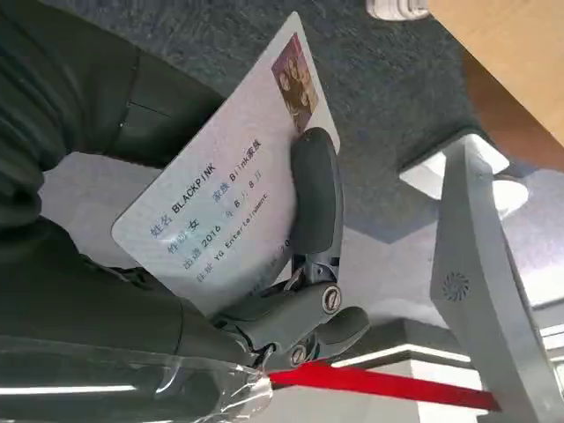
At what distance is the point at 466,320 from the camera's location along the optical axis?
101.4 cm

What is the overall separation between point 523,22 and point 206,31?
82.2 centimetres

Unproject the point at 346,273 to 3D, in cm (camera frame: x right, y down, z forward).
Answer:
(38.2, 36.5, 221.6)

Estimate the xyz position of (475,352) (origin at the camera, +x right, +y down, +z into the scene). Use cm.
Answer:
(51.0, 37.3, 96.5)

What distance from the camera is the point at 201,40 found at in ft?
3.02

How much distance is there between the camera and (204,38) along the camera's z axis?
917 mm

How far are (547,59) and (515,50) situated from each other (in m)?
0.03

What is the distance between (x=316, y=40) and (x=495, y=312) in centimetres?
82.8

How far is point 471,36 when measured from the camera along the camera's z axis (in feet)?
0.71

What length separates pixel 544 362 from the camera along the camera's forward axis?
0.97 m

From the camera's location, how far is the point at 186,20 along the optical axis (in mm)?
879

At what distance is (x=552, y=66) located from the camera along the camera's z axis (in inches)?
9.18

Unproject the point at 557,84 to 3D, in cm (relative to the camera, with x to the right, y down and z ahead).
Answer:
(18.6, -8.6, 24.4)

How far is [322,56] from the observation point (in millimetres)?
965

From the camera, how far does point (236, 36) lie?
35.95 inches
